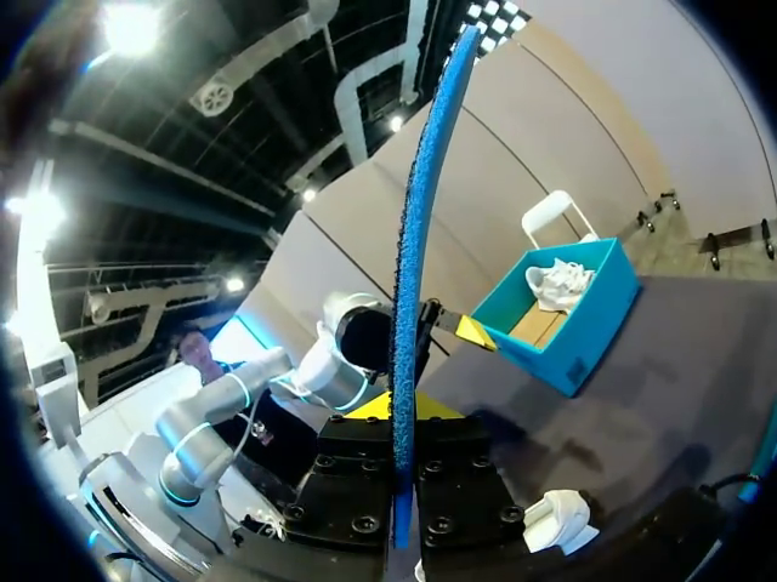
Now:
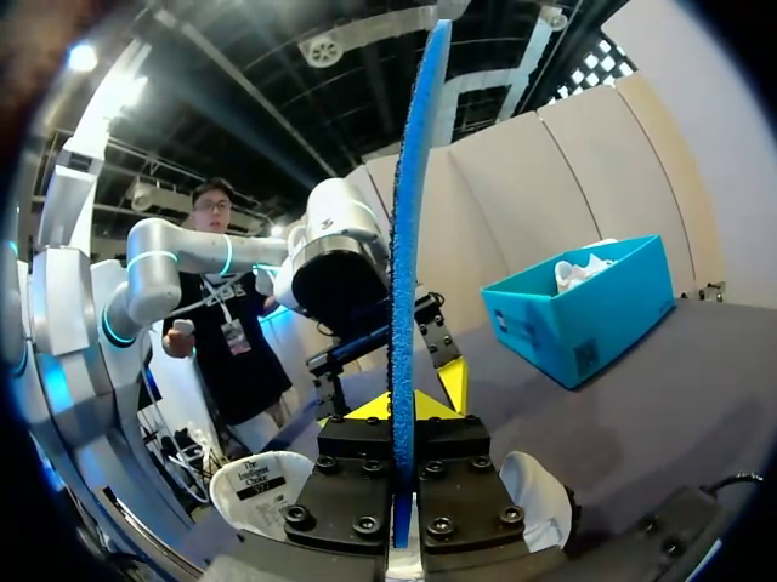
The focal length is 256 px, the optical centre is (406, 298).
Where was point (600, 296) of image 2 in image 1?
[577, 328]
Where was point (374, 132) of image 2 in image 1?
[289, 155]
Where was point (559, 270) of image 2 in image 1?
[530, 277]
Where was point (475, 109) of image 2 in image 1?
[376, 96]
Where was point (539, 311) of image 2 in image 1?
[532, 354]
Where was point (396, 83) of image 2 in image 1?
[295, 100]
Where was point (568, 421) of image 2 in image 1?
[575, 425]
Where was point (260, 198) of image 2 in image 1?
[206, 260]
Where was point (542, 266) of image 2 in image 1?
[512, 273]
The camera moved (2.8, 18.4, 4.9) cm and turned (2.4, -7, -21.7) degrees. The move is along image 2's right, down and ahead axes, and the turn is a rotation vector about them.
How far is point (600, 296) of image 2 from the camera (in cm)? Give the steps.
Match in image 1: (577, 328)
Lens distortion: too large to triangulate
Depth ≈ 28.1 cm
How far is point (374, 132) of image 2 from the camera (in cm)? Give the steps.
Match in image 1: (289, 155)
Lens distortion: too large to triangulate
Depth ≈ 477.6 cm
